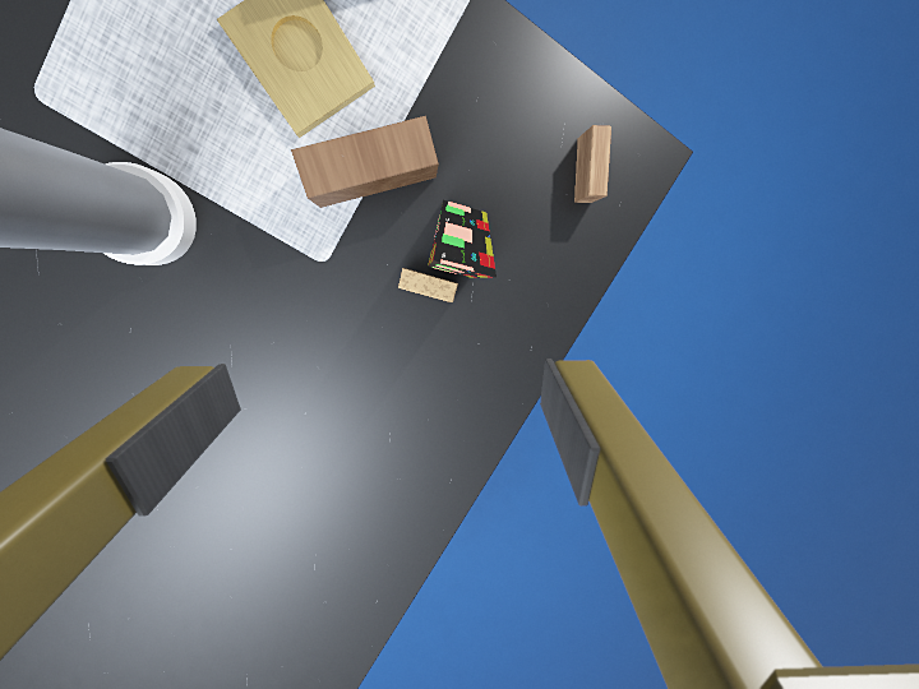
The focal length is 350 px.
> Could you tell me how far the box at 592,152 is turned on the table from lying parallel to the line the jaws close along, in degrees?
90 degrees
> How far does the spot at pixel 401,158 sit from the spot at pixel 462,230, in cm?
8 cm
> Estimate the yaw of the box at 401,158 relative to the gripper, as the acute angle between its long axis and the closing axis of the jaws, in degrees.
15 degrees
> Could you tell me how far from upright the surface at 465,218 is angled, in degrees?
28 degrees
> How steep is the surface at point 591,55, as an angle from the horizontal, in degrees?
0 degrees
